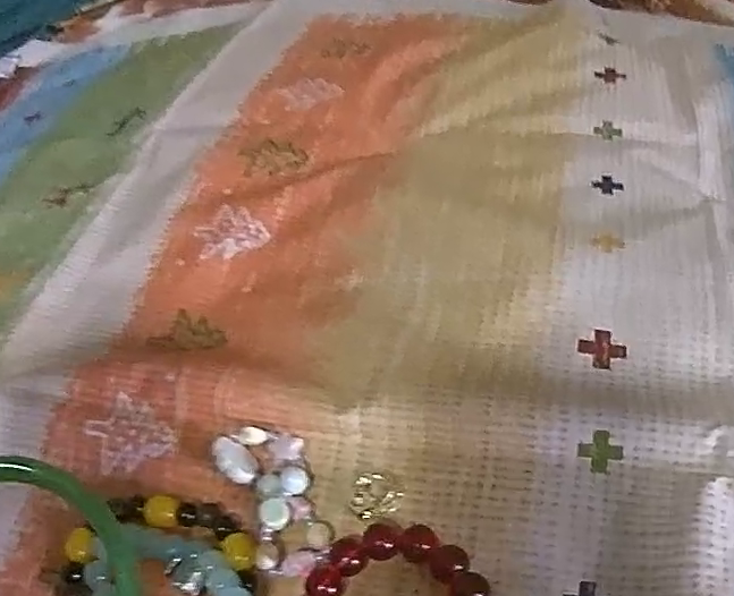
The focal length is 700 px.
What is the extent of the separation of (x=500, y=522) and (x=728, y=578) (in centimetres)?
8.2

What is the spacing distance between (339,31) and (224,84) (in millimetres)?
102

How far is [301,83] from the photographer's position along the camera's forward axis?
47.1 centimetres

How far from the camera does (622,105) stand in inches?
15.78

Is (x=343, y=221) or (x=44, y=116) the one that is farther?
(x=44, y=116)

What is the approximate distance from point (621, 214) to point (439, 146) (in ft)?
0.374

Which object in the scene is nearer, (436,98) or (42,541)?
(42,541)

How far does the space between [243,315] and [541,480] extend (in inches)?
6.39

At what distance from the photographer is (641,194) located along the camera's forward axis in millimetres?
341

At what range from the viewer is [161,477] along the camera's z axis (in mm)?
271

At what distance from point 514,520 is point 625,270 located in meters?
0.133

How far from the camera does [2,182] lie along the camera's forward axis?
1.566ft

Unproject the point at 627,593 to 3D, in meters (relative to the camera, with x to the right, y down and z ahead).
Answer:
(0.084, 0.094, 0.200)

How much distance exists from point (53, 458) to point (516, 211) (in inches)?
9.72

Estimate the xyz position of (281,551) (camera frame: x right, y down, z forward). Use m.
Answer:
(-0.033, 0.090, 0.240)

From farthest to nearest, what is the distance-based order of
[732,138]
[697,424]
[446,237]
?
[732,138] > [446,237] > [697,424]

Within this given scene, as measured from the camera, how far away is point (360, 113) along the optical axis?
43.2cm

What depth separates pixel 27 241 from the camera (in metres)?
0.408

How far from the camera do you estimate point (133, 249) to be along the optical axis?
378 millimetres

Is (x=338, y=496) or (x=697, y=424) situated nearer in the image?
(x=697, y=424)

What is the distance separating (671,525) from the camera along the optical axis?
211mm

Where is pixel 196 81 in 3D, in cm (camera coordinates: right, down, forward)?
(-13.2, -16.9, 50.7)

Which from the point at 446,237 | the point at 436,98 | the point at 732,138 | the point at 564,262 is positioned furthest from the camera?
the point at 436,98
